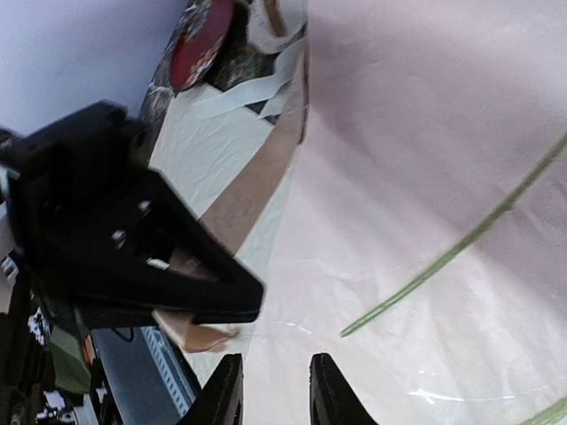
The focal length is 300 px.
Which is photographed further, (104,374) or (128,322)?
(104,374)

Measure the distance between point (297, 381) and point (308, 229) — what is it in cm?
12.4

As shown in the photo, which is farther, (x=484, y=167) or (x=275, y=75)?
(x=275, y=75)

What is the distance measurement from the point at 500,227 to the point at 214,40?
0.370m

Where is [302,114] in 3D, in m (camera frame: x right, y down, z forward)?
(0.022, -0.079, 0.235)

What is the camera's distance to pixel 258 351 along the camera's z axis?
25.3 centimetres

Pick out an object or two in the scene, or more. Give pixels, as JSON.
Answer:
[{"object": "strip", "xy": [255, 181]}]

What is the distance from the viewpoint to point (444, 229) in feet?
0.511

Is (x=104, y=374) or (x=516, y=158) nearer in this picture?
(x=516, y=158)

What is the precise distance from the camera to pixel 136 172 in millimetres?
129

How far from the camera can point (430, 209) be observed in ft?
0.535

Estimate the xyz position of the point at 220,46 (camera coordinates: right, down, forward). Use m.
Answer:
(-0.068, -0.205, 0.331)

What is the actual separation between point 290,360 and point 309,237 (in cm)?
10.2

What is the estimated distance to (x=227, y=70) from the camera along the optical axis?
33.0 centimetres

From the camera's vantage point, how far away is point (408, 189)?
0.174 metres

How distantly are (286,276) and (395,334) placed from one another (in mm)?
98

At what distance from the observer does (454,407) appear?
13.4cm

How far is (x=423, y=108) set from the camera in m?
0.168
